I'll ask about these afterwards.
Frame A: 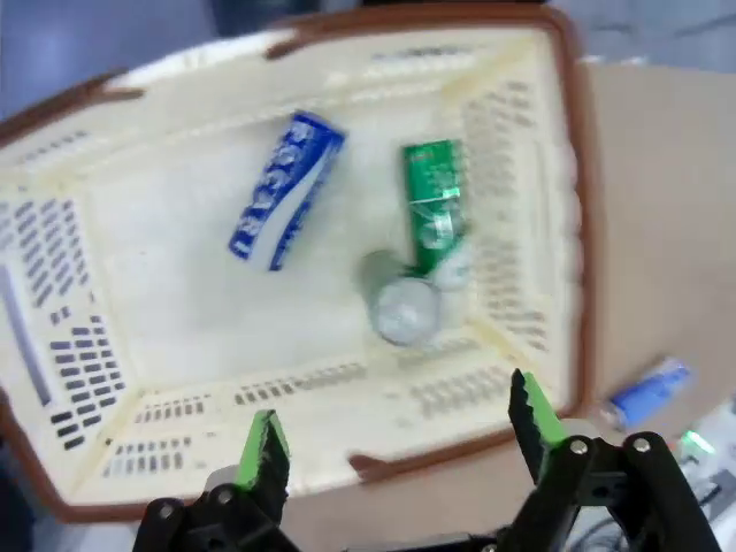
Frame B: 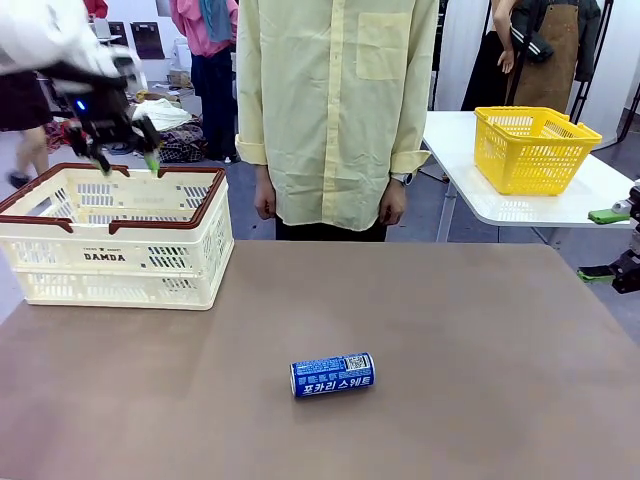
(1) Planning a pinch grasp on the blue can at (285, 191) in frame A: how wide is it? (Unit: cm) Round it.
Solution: roughly 5 cm
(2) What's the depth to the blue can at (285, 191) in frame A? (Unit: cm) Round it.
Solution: roughly 32 cm
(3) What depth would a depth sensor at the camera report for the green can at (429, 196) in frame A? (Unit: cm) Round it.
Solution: roughly 34 cm
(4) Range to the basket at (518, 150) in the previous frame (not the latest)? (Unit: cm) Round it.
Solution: roughly 25 cm
